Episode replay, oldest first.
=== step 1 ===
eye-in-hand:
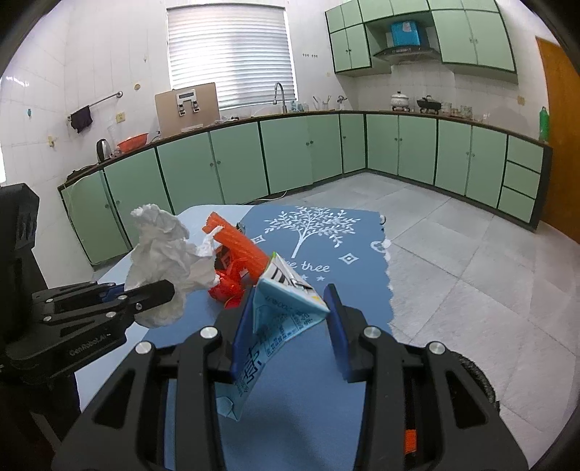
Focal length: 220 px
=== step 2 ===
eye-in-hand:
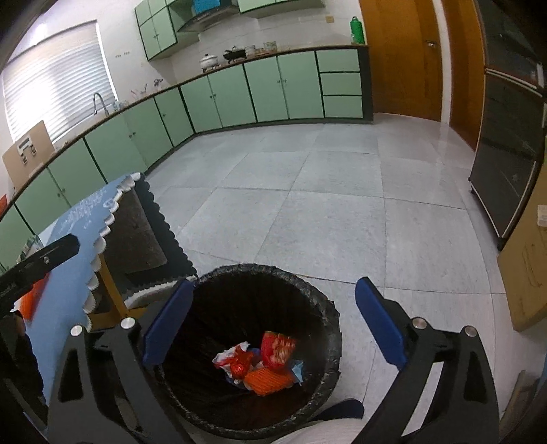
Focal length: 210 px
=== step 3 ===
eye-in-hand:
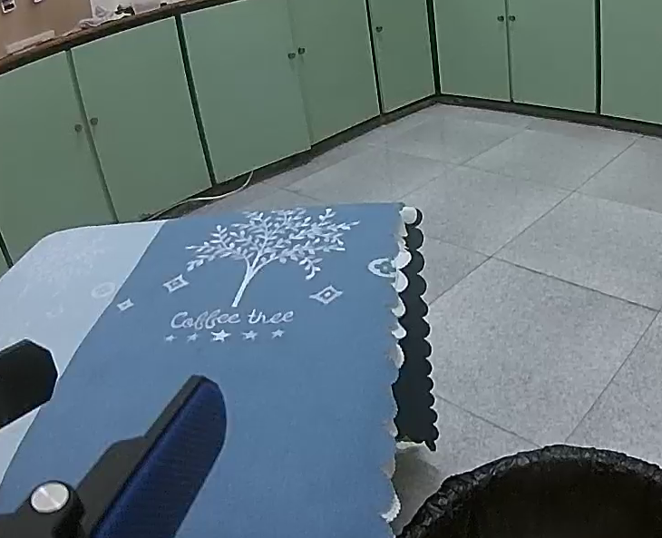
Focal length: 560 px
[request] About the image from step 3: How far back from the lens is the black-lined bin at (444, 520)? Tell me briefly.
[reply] 535 mm.
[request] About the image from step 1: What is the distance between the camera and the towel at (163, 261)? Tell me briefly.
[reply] I'd estimate 144 mm.
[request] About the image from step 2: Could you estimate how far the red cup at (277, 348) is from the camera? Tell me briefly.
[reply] It's roughly 397 mm from the lens.
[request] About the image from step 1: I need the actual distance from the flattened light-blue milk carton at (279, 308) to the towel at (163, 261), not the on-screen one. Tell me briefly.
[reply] 98 mm or so.
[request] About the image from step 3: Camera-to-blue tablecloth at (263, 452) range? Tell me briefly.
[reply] Depth: 384 mm.
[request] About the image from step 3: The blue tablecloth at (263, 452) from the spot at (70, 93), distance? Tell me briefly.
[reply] I get 1690 mm.
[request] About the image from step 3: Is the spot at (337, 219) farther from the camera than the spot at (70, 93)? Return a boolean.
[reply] False
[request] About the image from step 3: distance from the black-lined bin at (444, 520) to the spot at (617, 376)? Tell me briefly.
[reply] Just about 644 mm.
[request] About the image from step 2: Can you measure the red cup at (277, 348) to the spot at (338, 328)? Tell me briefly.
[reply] My estimate is 183 mm.
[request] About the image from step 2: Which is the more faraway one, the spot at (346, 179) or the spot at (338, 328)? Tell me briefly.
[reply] It would be the spot at (346, 179).
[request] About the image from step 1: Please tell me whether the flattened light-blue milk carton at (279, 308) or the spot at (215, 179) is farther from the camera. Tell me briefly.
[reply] The spot at (215, 179).
